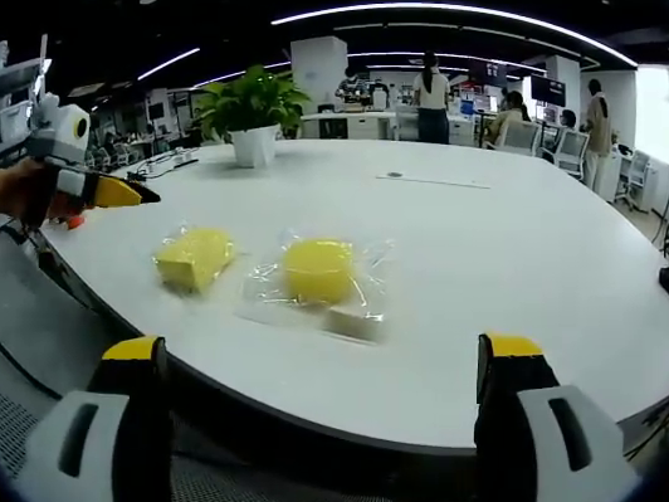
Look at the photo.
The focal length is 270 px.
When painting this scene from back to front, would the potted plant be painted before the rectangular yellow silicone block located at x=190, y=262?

yes

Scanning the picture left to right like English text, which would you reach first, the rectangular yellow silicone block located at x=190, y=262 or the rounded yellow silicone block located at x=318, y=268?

the rectangular yellow silicone block

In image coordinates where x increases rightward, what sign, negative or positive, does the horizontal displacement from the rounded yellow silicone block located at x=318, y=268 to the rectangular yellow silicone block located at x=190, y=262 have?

negative

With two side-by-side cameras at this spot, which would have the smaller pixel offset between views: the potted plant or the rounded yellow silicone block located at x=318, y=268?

the potted plant

